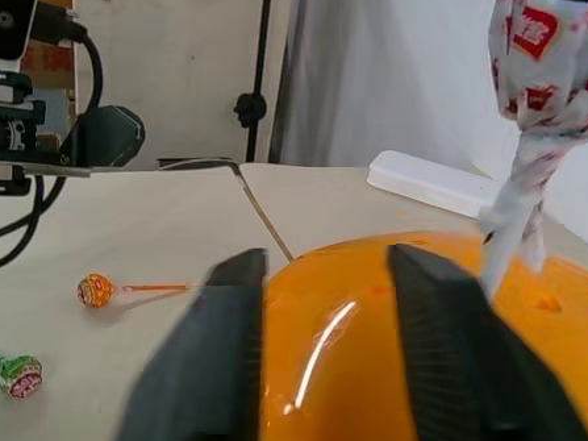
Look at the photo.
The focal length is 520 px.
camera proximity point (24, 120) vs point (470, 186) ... Point (24, 120)
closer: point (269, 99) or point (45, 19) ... Point (45, 19)
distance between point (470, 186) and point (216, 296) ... 689 mm
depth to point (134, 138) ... 241 mm
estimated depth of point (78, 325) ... 368 mm
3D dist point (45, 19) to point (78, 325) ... 207 mm
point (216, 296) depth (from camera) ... 77 mm
